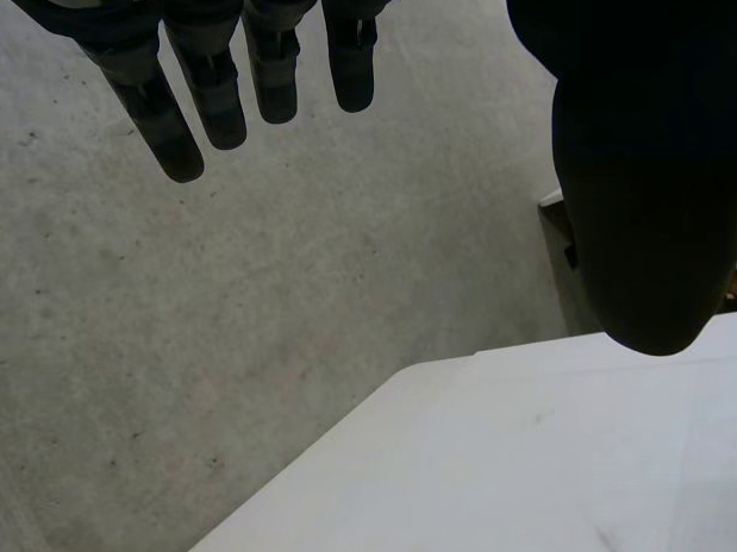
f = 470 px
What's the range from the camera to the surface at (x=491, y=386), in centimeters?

70.8 cm

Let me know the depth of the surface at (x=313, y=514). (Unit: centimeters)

55.8 cm

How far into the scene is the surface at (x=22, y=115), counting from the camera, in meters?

0.607 m

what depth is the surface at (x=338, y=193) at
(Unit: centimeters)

96.6 cm

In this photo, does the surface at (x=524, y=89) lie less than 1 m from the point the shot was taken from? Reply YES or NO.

NO

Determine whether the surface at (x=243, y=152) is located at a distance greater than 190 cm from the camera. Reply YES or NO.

NO

